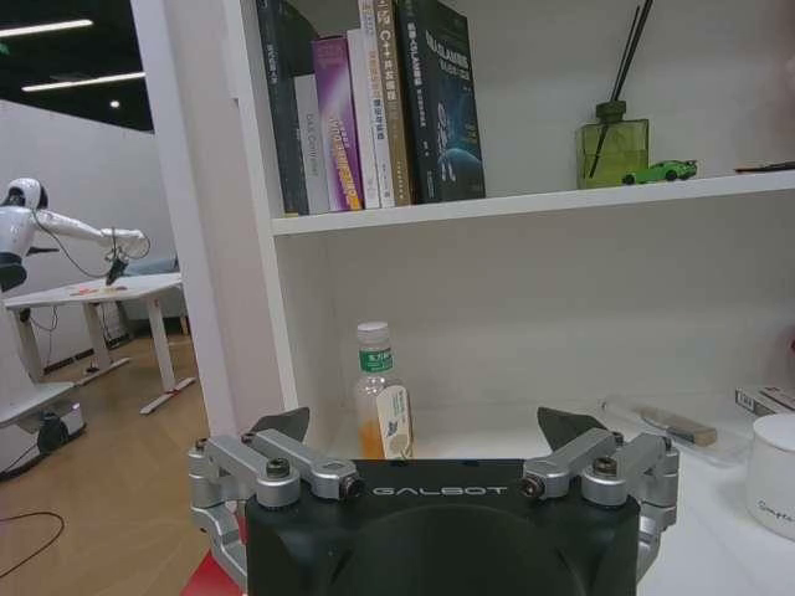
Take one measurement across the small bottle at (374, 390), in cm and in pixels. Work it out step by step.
Physical span ≈ 6.3 cm
Endpoints: (354, 393), (403, 388)
Span in the image = √((403 - 354)² + (393 - 388)²) = 49 px
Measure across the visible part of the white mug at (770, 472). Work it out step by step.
Physical span ≈ 10.9 cm
Endpoints: (770, 416), (770, 529)
Span in the image = 529 - 416 = 113 px
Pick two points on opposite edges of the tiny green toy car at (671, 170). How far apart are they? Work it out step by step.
Physical span ≈ 8.0 cm
Endpoints: (626, 174), (696, 168)
Span in the image = √((696 - 626)² + (174 - 168)²) = 70 px
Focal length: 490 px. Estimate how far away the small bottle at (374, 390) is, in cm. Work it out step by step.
Distance = focal length · physical span / span in the image = 490 · 6.3 / 49 = 63.0 cm
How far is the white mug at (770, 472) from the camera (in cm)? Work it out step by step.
Distance = focal length · physical span / span in the image = 490 · 10.9 / 113 = 47.3 cm
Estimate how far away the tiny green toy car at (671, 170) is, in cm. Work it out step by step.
Distance = focal length · physical span / span in the image = 490 · 8.0 / 70 = 56.0 cm
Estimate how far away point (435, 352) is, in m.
0.824
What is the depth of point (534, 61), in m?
0.712
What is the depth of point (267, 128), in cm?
57.2
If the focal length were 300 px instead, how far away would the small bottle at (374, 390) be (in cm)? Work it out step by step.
Distance = focal length · physical span / span in the image = 300 · 6.3 / 49 = 38.6 cm
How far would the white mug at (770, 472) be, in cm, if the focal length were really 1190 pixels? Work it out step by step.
Distance = focal length · physical span / span in the image = 1190 · 10.9 / 113 = 114.8 cm
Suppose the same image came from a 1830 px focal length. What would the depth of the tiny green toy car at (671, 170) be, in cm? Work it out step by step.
Distance = focal length · physical span / span in the image = 1830 · 8.0 / 70 = 209.1 cm
